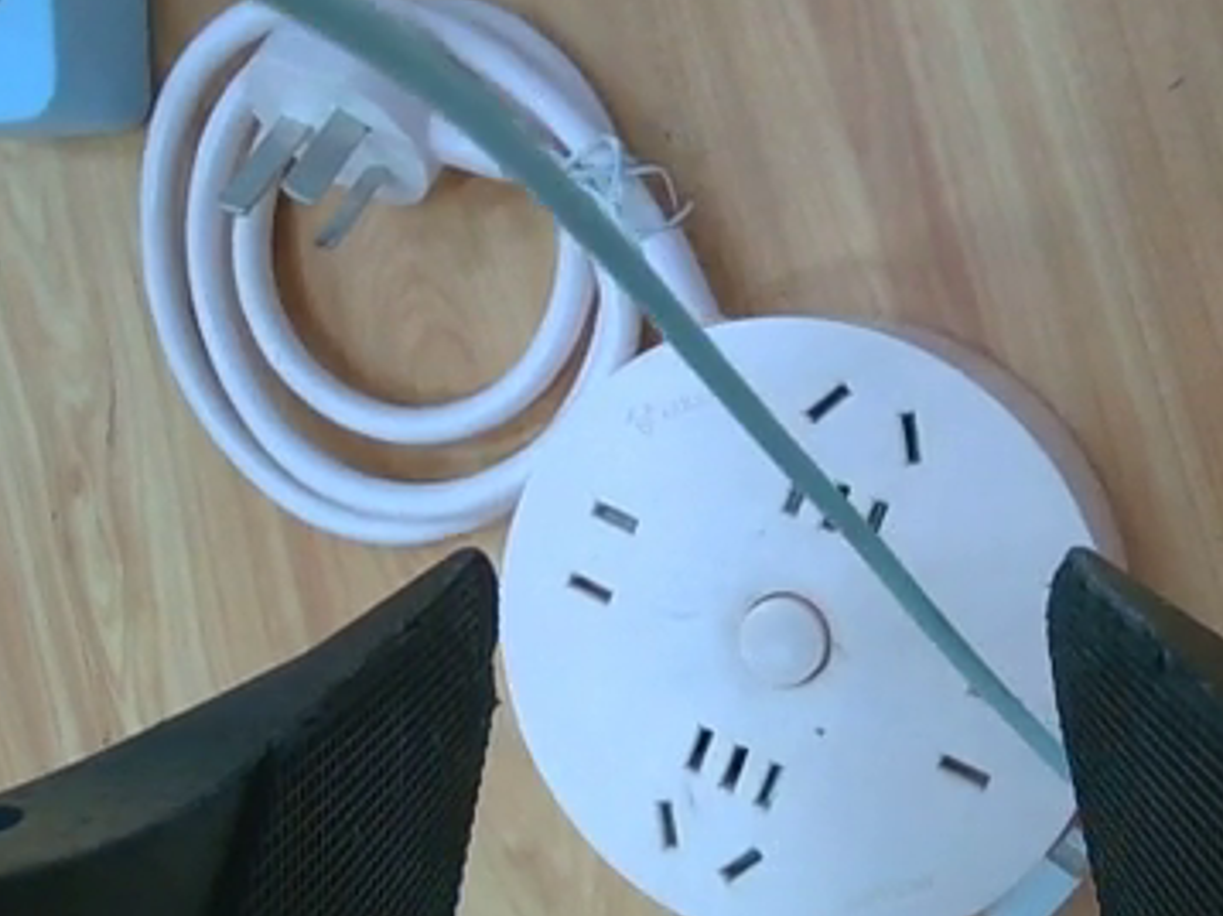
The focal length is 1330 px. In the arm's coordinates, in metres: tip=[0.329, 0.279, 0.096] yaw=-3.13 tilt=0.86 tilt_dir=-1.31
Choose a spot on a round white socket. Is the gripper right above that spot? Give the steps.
Round white socket: at (749, 733)
Going straight down, the gripper lands at: (875, 540)
Error right in the picture ≈ -0.020 m
Error up in the picture ≈ -0.031 m
Picture right, in the arm's axes = (cos(yaw), sin(yaw)) = (cos(-3.13), sin(-3.13)) = (-1.000, -0.012)
Picture up, in the arm's axes = (-sin(yaw), cos(yaw)) = (0.012, -1.000)
Move = error right × picture right + error up × picture up = -0.020 × (-1.000, -0.012) + (-0.031) × (0.012, -1.000) = (0.020, 0.031) m
Target = tip + move = (0.329, 0.279) + (0.020, 0.031) = (0.349, 0.310) m
Distance to move = √(0.020² + 0.031²) = 0.037 m
Lined up (within 0.02 m)? 0.037 ≥ 0.02, so no
